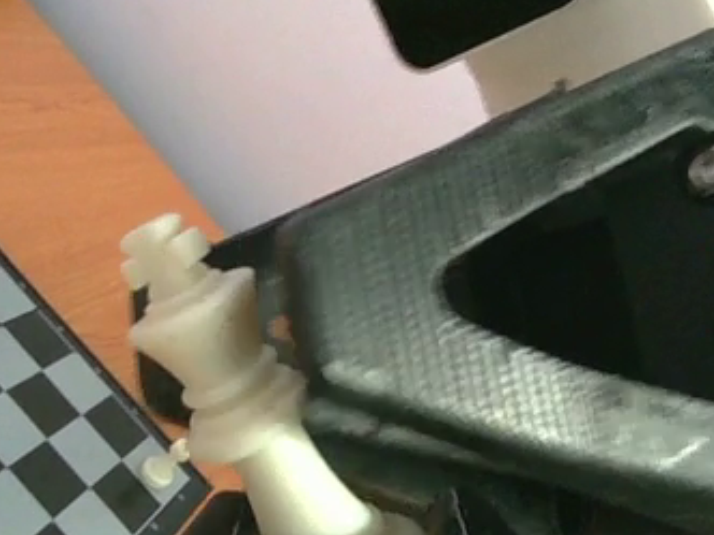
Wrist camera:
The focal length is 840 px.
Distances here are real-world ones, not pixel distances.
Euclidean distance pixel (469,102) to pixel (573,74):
62.0 centimeters
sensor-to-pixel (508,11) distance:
14.7 centimeters
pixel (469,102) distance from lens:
75.4 centimeters
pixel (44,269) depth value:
52.4 centimeters
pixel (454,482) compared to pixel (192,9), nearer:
Pixel (454,482)
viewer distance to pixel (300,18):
78.4 centimeters
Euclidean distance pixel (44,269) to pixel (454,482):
46.4 centimeters
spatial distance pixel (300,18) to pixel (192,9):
11.2 centimeters
